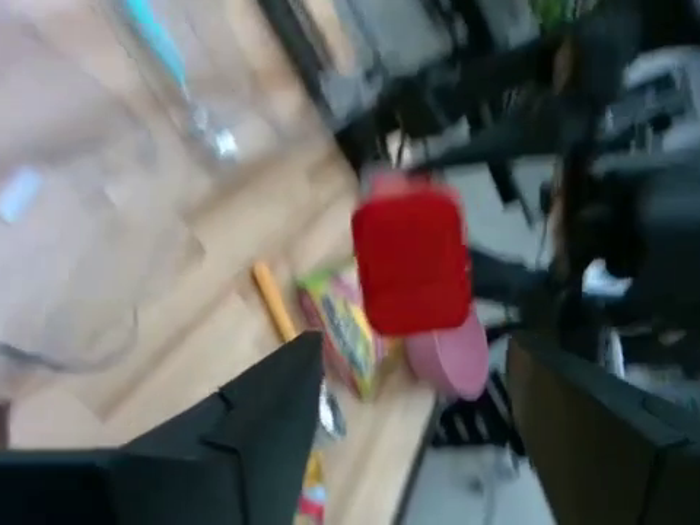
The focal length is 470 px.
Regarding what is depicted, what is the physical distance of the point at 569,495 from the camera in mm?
78

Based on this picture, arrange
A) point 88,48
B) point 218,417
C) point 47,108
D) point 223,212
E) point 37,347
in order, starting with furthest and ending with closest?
1. point 223,212
2. point 88,48
3. point 47,108
4. point 37,347
5. point 218,417

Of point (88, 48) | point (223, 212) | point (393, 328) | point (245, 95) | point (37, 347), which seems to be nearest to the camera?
point (393, 328)

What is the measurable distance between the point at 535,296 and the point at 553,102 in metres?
0.102

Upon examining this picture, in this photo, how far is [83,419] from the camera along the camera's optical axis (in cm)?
31.9

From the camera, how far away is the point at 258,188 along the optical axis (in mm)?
500

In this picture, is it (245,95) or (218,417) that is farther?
(245,95)

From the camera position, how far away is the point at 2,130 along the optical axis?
32.6 cm

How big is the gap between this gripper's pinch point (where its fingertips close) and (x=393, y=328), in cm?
10.9

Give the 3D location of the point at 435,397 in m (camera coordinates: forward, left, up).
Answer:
(0.667, -0.122, -0.193)

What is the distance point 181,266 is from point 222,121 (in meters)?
0.164

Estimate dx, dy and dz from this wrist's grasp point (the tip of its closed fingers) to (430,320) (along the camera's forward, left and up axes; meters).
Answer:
(0.106, -0.021, -0.006)

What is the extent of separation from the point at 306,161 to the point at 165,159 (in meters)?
0.193

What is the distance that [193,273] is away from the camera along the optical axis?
412mm

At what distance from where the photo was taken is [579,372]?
0.080 metres

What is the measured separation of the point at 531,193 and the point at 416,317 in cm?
100.5

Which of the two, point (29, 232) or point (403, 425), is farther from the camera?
point (403, 425)

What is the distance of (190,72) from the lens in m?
0.465

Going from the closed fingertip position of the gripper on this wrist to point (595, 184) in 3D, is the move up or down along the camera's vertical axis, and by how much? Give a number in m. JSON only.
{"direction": "up", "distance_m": 0.059}

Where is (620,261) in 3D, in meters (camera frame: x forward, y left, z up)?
(0.233, -0.138, 0.000)

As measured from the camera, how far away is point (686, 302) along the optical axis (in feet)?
0.610

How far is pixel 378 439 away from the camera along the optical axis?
547 mm

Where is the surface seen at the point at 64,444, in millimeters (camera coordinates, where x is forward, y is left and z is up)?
(306, 180, -115)

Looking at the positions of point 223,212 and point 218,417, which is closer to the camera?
point 218,417

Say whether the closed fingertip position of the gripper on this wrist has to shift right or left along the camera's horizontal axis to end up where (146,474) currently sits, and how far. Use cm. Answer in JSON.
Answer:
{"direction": "left", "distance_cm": 3.3}

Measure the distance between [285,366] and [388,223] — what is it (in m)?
0.122

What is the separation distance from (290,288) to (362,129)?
0.247 meters
